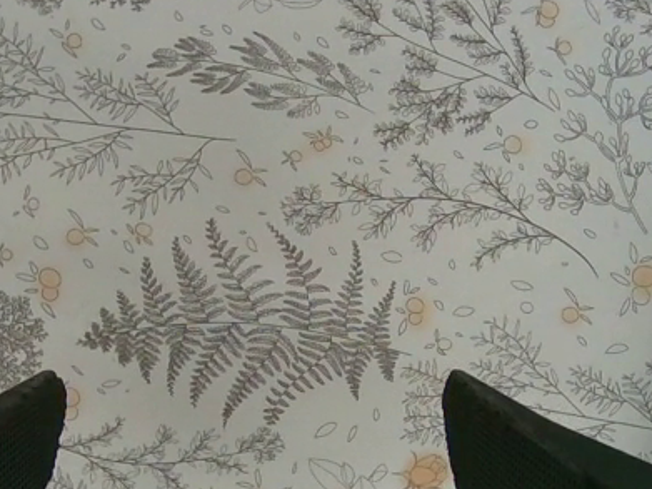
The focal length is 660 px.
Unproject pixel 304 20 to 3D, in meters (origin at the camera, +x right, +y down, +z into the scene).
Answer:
(-0.012, -0.110, 0.334)

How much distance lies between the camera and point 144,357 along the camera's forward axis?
31.4cm

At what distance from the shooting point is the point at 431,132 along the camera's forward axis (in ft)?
1.107

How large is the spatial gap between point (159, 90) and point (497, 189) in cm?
17.5

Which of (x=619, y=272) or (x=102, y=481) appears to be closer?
(x=102, y=481)

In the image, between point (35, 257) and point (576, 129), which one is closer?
point (35, 257)

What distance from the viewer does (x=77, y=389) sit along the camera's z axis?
310 mm

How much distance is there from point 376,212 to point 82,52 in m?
0.165

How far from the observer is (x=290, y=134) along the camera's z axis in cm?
33.0

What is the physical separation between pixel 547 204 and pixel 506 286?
46 mm

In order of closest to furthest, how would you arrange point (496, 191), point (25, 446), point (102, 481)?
point (25, 446), point (102, 481), point (496, 191)

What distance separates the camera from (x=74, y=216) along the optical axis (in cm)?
31.5

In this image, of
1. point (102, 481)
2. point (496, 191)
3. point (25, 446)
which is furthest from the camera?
point (496, 191)

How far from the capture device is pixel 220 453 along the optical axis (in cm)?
31.6

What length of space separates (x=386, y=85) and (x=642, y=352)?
0.609 feet

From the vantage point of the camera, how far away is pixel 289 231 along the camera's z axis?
1.071 feet

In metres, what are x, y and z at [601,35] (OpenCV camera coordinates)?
(0.136, -0.103, 0.350)

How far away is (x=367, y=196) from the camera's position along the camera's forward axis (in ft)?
1.089

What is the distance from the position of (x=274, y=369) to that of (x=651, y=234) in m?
0.201

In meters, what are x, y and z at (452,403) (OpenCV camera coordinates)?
(0.027, 0.035, 0.143)

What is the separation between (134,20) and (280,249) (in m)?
0.134

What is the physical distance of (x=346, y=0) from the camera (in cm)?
33.7
